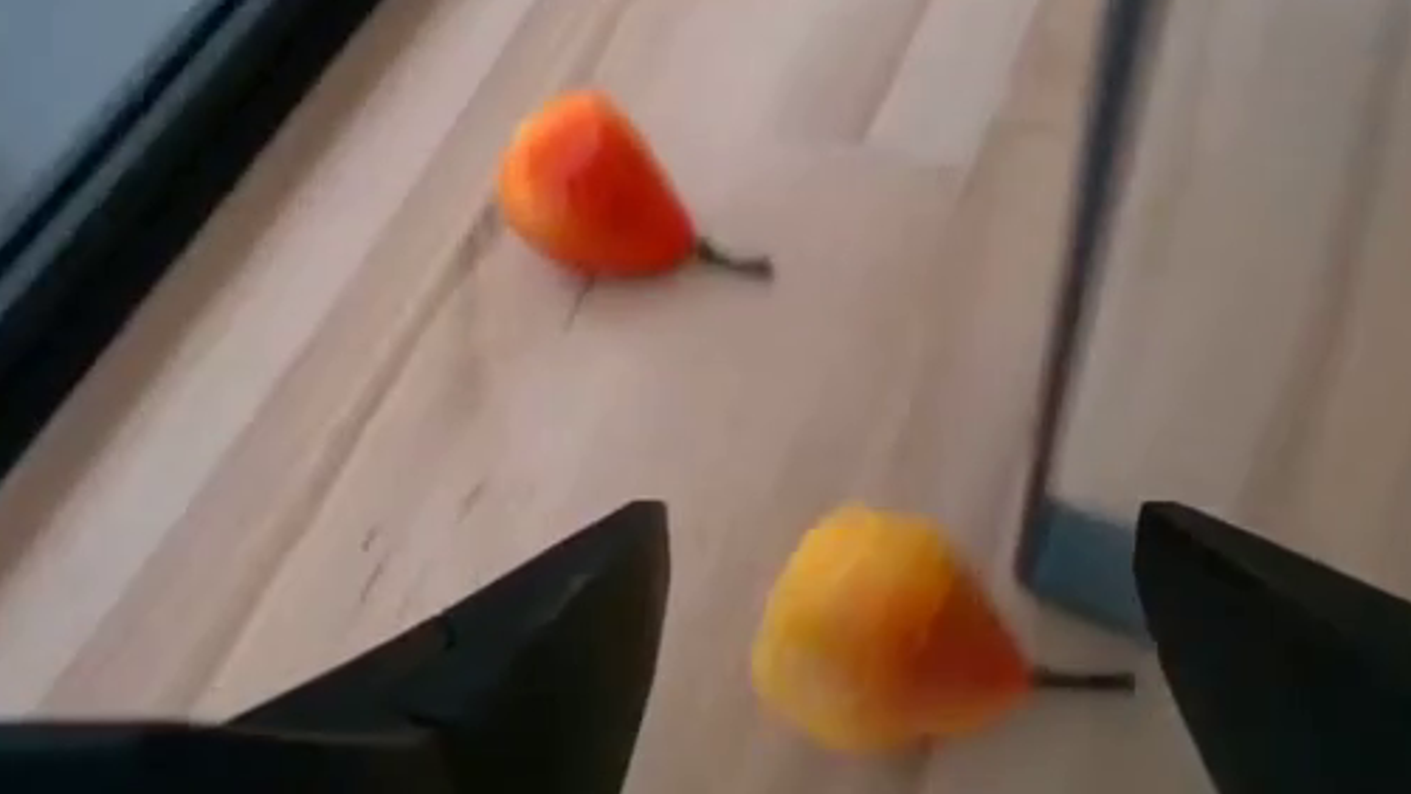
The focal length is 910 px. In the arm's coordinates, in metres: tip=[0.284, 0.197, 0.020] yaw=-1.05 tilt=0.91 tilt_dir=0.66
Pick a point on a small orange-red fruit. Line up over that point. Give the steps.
Small orange-red fruit: pixel (877, 637)
Spot straight below the gripper: (917, 571)
Offset right in the image ≈ -0.005 m
Offset up in the image ≈ -0.009 m
Image right, in the arm's axes = (cos(yaw), sin(yaw)) = (cos(-1.05), sin(-1.05)) = (0.498, -0.867)
Image up, in the arm's axes = (-sin(yaw), cos(yaw)) = (0.867, 0.498)
Move = offset right × image right + offset up × image up = -0.005 × (0.498, -0.867) + (-0.009) × (0.867, 0.498) = (-0.010, 0.000) m
Goal = tip + move = (0.284, 0.197) + (-0.010, 0.000) = (0.274, 0.197) m
Distance to move = √((-0.010)² + 0.000²) = 0.010 m
Lined up already (within 0.02 m)? 0.010 < 0.02, so yes
